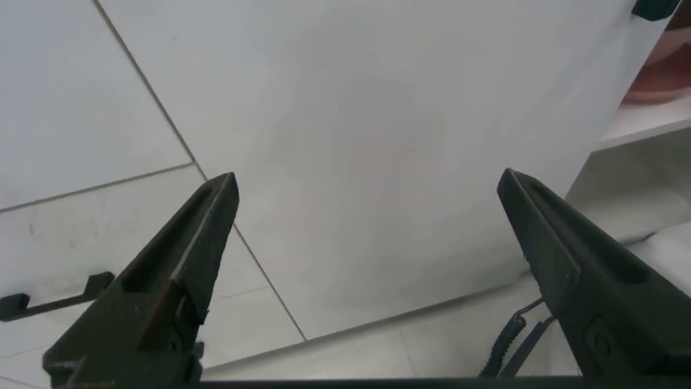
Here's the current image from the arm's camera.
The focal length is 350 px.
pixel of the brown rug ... not in view
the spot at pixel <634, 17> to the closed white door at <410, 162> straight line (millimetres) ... 183
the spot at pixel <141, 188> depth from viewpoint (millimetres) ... 249
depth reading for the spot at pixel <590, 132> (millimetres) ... 336
